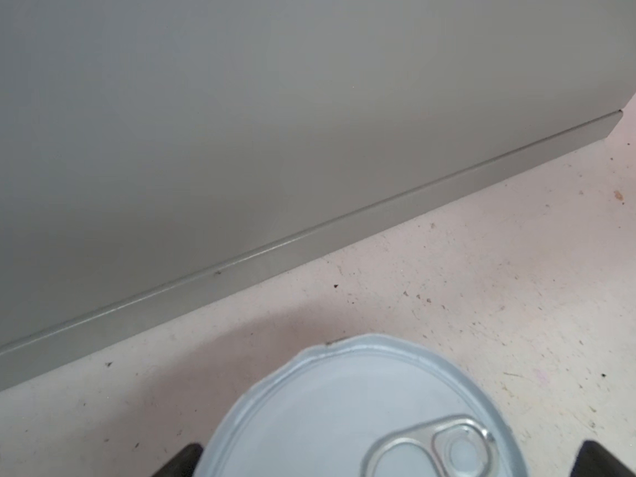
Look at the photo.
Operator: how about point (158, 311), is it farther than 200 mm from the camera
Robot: no
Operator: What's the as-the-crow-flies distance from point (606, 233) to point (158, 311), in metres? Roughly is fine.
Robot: Roughly 0.23 m.
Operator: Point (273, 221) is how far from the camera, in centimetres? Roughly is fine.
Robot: 15 cm or so.
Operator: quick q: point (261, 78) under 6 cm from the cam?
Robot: no
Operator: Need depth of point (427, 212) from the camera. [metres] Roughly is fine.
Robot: Approximately 0.20 m.
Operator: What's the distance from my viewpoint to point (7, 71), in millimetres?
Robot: About 84 mm.
